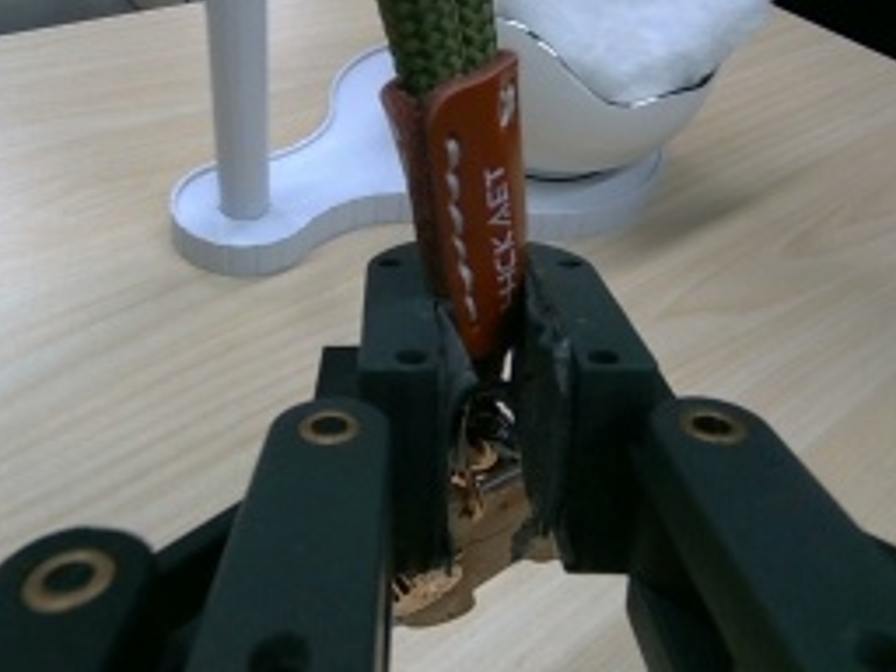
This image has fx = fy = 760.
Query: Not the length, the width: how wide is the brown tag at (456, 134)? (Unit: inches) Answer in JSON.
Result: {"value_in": 0.5}
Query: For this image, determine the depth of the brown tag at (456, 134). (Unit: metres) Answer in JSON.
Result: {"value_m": 0.076}
